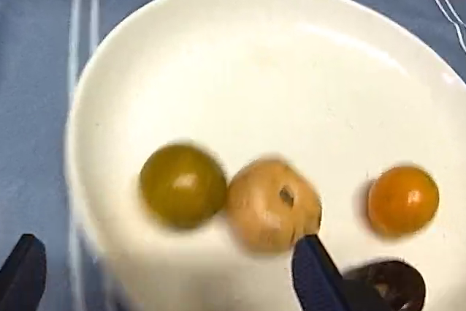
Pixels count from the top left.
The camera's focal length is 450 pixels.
Prompt: What's the distance from my viewpoint to the large white round plate in centimeters?
Response: 27.1 centimeters.

Prompt: Is the yellow fruit at <181, 178> more than 9 centimeters in width?
Response: No.

Prompt: camera to the yellow fruit at <181, 178> distance pls
[centimeters]
Response: 18.4 centimeters.

